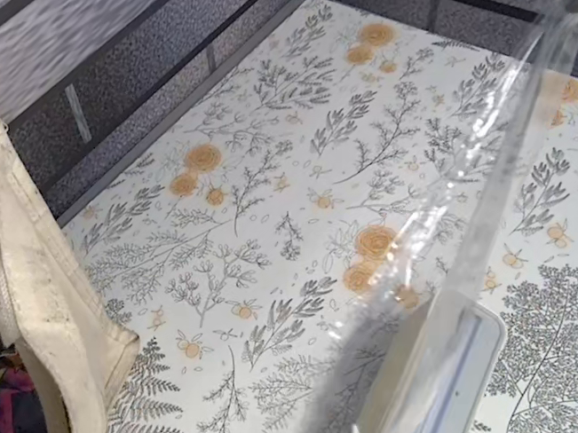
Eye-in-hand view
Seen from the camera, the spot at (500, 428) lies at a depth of 49 cm.
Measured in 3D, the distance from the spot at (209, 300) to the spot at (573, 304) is 29 cm.
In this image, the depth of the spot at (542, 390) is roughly 51 cm.
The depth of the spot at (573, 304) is 55 cm.
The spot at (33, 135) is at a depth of 56 cm.
